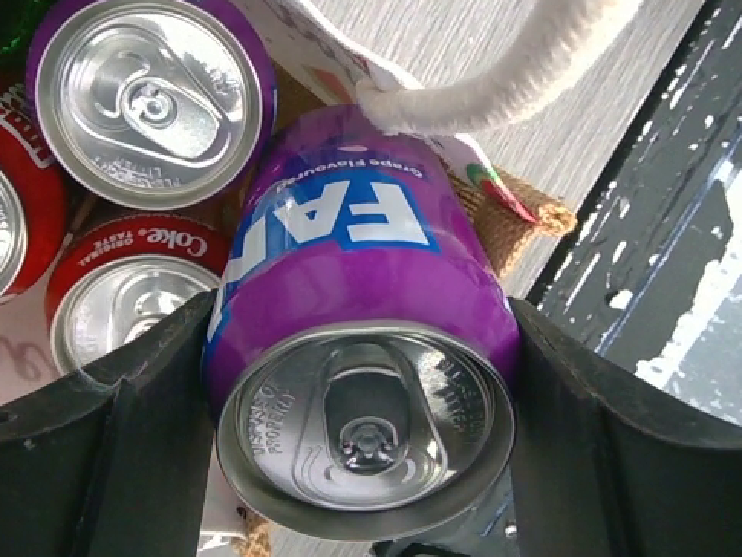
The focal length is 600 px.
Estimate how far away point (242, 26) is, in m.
0.15
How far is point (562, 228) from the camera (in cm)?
15.0
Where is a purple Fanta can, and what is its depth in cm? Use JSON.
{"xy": [360, 363], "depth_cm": 10.1}
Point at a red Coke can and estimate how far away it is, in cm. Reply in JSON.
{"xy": [135, 267], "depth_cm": 16.2}
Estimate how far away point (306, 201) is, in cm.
12.4
